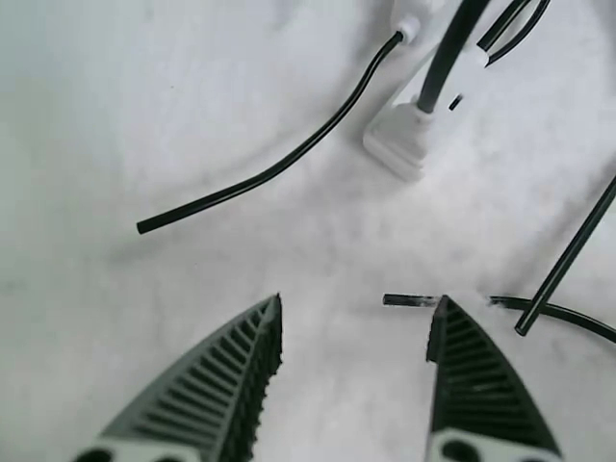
1. How far away from the viewer does point column 445, row 114 sit? Answer in a sentence.
The depth is 156 millimeters.
2. Range to point column 427, row 144? Answer in a sentence.
That's 152 millimeters.
3. Estimate depth: point column 130, row 389. Answer in a sentence.
It's roughly 164 millimeters from the lens.
4. How far off is point column 64, row 175 from whoever took this picture? Answer in a sentence.
That's 178 millimeters.
5. If I drew a straight line from point column 445, row 114 to point column 130, row 389, how long would it be? Tell me briefly.
Somewhere around 155 millimeters.
6. Give the depth of point column 575, row 377 relative to the camera. Tell me briefly.
Around 169 millimeters.
7. Guess how far point column 259, row 201 is from the lens. Tell me briefly.
Somewhere near 178 millimeters.
